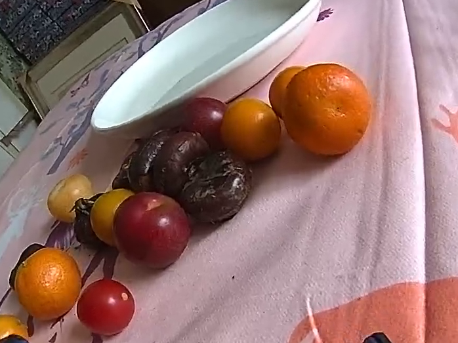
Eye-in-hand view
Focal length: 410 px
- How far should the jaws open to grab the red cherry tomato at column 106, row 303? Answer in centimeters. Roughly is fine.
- It measures about 3 centimetres.
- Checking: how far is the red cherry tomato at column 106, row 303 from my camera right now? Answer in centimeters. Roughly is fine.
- 19 centimetres, roughly.
